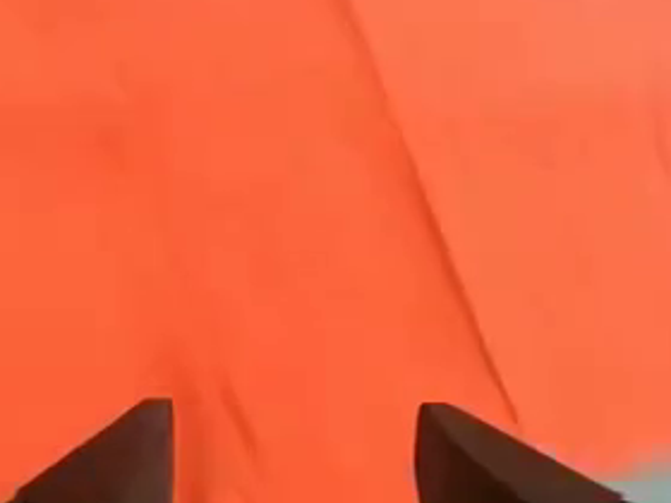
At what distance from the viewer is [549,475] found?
0.269 feet

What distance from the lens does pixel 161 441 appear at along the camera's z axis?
0.291ft

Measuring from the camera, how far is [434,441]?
97 millimetres

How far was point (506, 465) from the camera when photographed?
84mm

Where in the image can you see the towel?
[331, 180]

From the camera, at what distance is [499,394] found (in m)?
0.23
